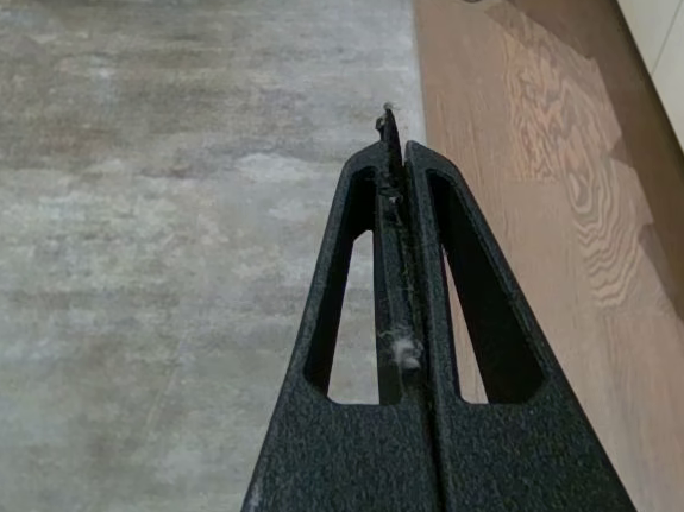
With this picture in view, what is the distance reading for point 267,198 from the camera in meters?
1.477

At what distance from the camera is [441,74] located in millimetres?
1730

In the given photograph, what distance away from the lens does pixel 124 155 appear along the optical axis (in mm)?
1536

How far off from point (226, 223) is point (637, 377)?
0.753m

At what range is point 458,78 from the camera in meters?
1.726

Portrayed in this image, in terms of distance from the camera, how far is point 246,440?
3.874 feet

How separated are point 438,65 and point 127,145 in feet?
2.347

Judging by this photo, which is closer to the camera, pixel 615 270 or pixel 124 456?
pixel 124 456

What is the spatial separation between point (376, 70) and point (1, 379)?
1003 mm

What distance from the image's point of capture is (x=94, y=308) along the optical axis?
4.315 feet

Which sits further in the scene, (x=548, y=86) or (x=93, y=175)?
(x=548, y=86)

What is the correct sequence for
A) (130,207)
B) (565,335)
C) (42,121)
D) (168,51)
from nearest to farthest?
(565,335) → (130,207) → (42,121) → (168,51)

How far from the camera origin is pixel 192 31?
179.5 cm

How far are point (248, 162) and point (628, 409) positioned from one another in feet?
2.704

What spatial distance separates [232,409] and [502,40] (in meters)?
1.111

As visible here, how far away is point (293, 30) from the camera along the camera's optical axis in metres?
1.808

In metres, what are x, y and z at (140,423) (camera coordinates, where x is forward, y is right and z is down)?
(1.192, -0.305, 0.252)

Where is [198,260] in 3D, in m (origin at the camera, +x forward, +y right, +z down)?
(1.383, -0.256, 0.006)

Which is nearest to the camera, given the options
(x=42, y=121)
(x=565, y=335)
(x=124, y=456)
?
(x=124, y=456)

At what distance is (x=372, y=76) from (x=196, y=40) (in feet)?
1.388

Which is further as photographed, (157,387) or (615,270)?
(615,270)

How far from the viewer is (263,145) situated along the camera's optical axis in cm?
156.9

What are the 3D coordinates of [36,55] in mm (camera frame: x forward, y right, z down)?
(1725, -695, -458)
